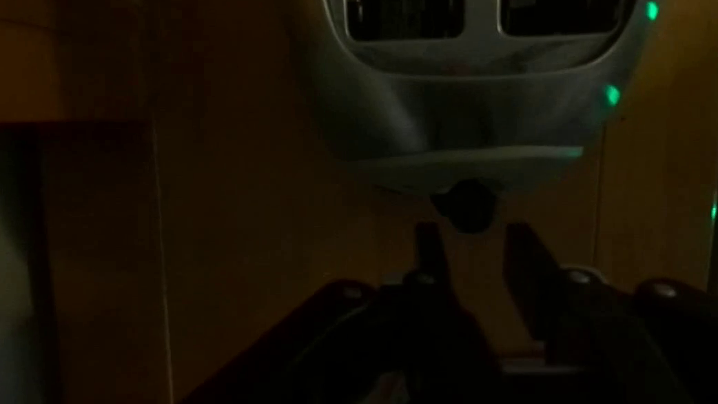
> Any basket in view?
No
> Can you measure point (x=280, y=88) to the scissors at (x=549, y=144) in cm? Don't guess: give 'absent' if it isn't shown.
absent
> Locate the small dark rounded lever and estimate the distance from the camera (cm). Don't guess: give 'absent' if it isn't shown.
(x=469, y=207), 19.3 cm
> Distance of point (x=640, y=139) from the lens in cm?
32.4
